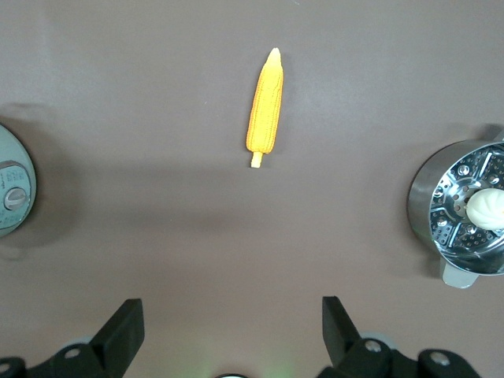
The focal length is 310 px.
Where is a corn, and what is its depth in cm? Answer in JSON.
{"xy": [264, 113], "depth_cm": 53.2}
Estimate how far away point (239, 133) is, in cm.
57.9
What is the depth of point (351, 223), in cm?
60.7
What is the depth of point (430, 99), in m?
0.557
